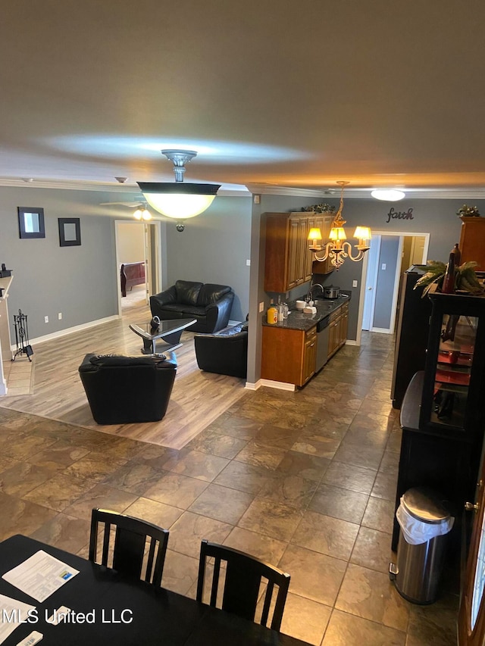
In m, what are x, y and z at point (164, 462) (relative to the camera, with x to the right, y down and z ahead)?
(-0.79, 1.40, 4.61)

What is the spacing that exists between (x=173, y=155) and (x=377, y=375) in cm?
569

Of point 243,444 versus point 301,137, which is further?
point 243,444

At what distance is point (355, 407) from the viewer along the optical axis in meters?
6.07

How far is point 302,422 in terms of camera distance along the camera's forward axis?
18.3 ft

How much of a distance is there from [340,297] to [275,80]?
7650mm

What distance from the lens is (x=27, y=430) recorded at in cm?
516

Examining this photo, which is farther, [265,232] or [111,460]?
[265,232]

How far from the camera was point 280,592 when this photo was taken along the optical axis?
1.99 meters

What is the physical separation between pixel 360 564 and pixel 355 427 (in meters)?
2.25

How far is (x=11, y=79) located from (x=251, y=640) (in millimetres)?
2133

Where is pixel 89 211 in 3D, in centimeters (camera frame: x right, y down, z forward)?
(-305, -221, 909)

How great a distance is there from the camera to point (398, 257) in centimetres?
958

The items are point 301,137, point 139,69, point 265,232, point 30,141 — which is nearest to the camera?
point 139,69

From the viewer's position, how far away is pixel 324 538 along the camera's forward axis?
3598 millimetres

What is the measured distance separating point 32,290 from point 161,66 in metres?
7.98

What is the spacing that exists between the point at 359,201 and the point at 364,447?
15.4 ft

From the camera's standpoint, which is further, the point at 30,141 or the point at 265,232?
the point at 265,232

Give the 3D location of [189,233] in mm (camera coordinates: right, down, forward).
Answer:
(-1159, -1968, 10070)

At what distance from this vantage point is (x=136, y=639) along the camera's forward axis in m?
1.85

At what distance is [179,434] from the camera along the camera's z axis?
5.20 m

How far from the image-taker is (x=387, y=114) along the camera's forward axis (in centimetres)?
138

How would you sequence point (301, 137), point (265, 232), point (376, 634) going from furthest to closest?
point (265, 232)
point (376, 634)
point (301, 137)
